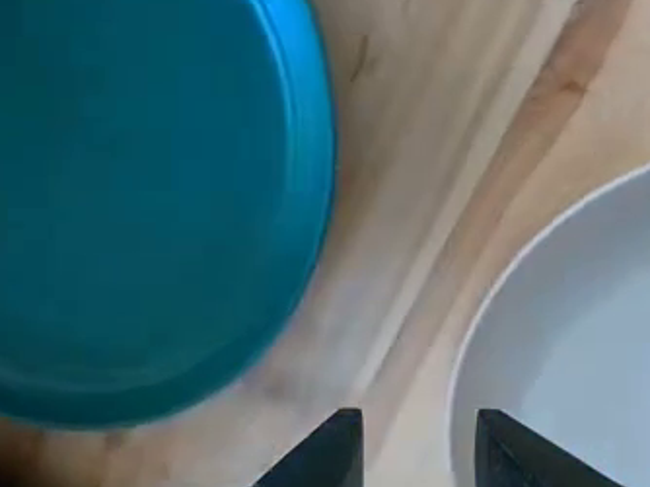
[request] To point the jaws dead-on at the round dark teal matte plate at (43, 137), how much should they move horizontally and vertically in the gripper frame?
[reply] 4.8 inches to the left, then 1.7 inches up
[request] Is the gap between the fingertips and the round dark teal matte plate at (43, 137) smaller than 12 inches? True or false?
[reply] true
